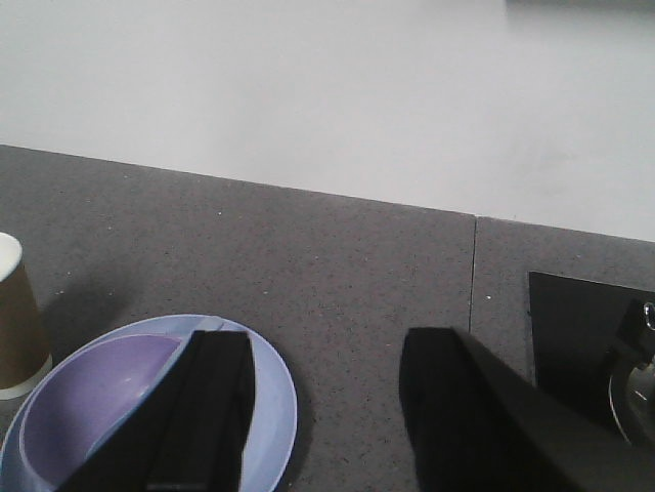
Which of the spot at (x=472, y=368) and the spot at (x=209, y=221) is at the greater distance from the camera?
The spot at (x=209, y=221).
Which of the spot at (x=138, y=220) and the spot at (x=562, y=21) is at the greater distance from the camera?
The spot at (x=138, y=220).
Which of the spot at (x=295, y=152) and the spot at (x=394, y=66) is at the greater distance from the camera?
The spot at (x=295, y=152).
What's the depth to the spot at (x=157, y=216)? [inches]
27.0 inches.
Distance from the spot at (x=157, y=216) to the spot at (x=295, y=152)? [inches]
8.1 inches.
